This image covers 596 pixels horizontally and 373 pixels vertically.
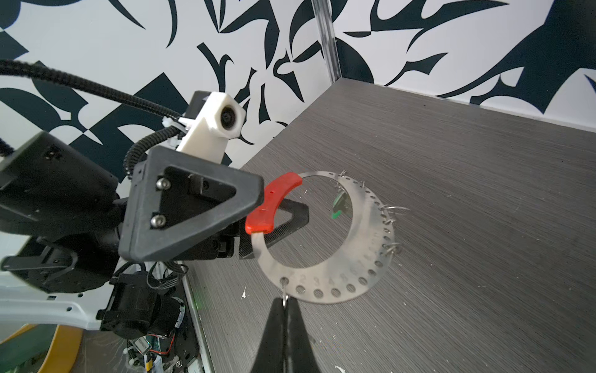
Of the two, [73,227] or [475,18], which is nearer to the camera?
[73,227]

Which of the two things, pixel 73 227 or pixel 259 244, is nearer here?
pixel 259 244

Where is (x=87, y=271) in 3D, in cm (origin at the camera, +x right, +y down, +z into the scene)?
(-17.8, 6.9, 18.8)

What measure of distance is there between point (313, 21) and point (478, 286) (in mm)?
727

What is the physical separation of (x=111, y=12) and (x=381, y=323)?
710 millimetres

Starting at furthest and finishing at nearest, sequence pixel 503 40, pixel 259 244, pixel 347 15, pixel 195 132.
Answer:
pixel 347 15
pixel 503 40
pixel 195 132
pixel 259 244

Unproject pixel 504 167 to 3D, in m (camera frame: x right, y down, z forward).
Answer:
(0.377, -0.035, 0.357)

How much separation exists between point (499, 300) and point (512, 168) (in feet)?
0.700

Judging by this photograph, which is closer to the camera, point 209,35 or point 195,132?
point 195,132

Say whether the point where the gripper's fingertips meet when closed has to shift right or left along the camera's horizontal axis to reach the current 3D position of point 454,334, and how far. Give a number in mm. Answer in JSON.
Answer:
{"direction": "right", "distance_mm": 221}

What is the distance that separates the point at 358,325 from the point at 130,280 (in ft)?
1.251

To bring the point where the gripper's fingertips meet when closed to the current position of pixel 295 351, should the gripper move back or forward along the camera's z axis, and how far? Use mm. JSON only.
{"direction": "back", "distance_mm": 31}

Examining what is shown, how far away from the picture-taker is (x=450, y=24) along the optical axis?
0.423 metres

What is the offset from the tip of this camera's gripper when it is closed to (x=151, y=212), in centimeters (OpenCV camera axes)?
(-7.4, -3.8, 2.4)

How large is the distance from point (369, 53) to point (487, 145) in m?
0.391

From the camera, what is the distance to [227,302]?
1.375 feet

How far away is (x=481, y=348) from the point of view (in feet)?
0.831

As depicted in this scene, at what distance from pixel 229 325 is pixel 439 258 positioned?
0.376 metres

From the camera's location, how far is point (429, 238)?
34.1cm

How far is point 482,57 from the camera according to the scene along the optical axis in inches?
16.34

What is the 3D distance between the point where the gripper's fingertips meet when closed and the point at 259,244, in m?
0.039

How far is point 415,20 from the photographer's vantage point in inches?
18.30

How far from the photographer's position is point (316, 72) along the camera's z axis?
0.730 meters

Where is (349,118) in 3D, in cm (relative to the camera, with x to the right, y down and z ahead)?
(18.3, -18.4, 58.3)

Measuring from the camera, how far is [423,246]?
0.337 meters

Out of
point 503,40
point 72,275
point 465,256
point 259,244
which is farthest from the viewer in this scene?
point 503,40

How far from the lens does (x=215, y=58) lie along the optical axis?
54.7 cm
